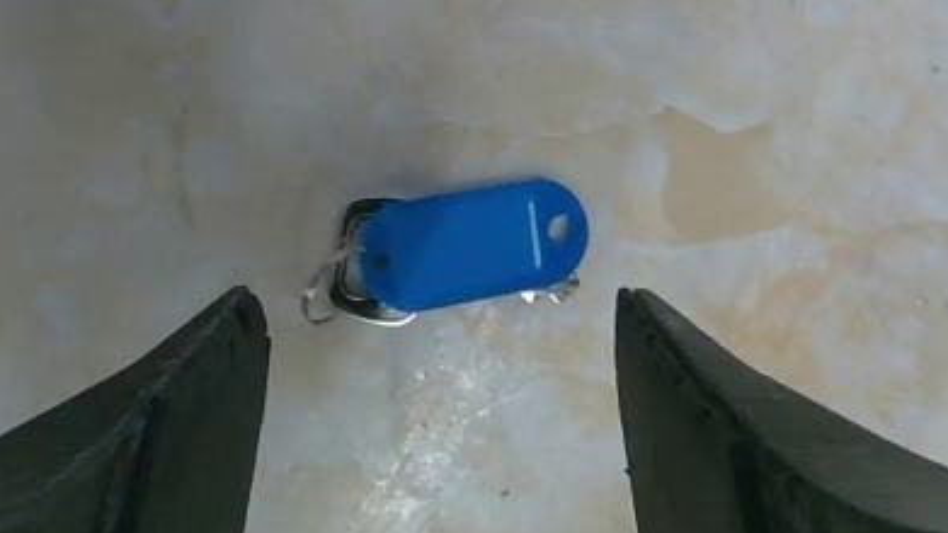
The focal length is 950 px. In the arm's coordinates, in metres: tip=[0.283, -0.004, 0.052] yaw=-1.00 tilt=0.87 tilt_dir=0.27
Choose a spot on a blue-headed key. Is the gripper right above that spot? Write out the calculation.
Blue-headed key: at (461, 248)
Going straight down, the gripper lands at: (386, 284)
Offset right in the picture ≈ 0.015 m
Offset up in the picture ≈ 0.007 m
Picture right, in the arm's axes = (cos(yaw), sin(yaw)) = (cos(-1.00), sin(-1.00)) = (0.540, -0.841)
Picture up, in the arm's axes = (-sin(yaw), cos(yaw)) = (0.841, 0.540)
Move = offset right * picture right + offset up * picture up = 0.015 * (0.540, -0.841) + 0.007 * (0.841, 0.540) = (0.014, -0.009) m
Target = tip + move = (0.283, -0.004) + (0.014, -0.009) = (0.297, -0.013) m
Distance to move = sqrt(0.014^2 + (-0.009)^2) = 0.017 m
Lined up (within 0.02 m)? 0.017 < 0.02, so yes
